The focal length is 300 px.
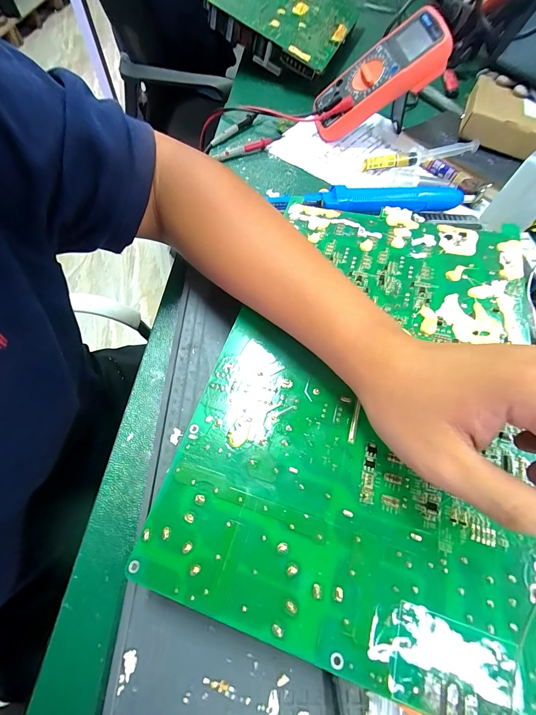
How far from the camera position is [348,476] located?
18.3cm

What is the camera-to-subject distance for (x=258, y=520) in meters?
0.175

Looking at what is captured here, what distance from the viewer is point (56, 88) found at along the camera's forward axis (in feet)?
0.639

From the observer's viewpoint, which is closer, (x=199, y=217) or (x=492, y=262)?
(x=199, y=217)

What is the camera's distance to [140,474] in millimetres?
220

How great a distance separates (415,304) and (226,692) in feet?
0.932

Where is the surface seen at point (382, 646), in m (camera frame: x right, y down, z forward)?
(0.056, 0.142, 0.146)

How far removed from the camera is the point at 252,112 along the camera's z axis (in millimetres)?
448

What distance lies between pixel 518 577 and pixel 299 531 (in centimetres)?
11.5

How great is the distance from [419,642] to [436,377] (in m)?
0.130

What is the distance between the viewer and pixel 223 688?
0.170 meters

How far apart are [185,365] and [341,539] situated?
17.6cm

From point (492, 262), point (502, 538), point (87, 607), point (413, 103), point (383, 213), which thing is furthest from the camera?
point (413, 103)

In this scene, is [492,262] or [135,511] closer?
[135,511]

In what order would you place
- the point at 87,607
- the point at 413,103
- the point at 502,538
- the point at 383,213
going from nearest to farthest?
the point at 502,538, the point at 87,607, the point at 383,213, the point at 413,103

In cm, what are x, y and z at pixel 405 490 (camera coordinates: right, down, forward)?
(8.2, 8.0, 17.7)

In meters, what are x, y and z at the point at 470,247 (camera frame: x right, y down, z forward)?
(0.181, -0.098, 0.265)

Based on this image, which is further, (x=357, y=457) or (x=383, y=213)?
(x=383, y=213)

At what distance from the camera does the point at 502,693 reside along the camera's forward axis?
0.135m

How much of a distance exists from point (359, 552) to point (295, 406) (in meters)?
0.091

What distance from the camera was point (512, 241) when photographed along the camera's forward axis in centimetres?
26.4

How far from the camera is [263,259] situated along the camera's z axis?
201 mm

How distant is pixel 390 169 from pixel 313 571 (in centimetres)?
47.2
